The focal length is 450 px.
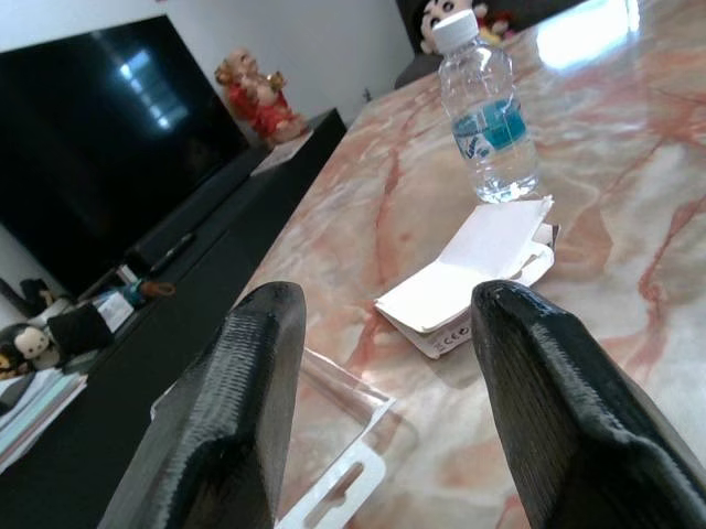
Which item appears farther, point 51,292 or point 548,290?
point 51,292

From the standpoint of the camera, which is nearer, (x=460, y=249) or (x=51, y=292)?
(x=460, y=249)

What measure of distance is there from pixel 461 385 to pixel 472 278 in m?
0.071

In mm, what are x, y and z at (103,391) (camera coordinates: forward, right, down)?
(934, -532, 264)

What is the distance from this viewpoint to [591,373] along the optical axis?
62 millimetres

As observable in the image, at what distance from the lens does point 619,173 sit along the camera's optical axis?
315 millimetres

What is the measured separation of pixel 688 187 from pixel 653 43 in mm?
307

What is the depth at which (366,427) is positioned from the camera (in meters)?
0.235

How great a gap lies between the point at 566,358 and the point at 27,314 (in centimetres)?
145.8

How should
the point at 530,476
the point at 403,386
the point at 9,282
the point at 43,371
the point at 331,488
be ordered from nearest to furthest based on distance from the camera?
the point at 530,476 → the point at 331,488 → the point at 403,386 → the point at 43,371 → the point at 9,282

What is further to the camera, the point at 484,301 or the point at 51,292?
the point at 51,292

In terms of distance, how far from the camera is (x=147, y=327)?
104.3 cm

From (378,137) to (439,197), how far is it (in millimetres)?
307

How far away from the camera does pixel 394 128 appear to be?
0.695 metres

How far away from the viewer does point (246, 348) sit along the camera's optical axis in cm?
6.5

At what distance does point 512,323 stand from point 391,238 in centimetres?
32.9

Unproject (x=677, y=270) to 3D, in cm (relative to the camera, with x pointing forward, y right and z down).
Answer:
(22.5, 16.2, 0.2)

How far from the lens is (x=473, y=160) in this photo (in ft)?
1.119

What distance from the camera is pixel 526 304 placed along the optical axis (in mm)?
80

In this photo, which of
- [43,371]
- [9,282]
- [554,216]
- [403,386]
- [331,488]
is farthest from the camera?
[9,282]

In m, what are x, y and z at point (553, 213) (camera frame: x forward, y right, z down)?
(0.315, 0.138, -0.037)

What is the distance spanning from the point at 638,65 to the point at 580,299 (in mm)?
348

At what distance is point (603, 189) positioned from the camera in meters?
0.309
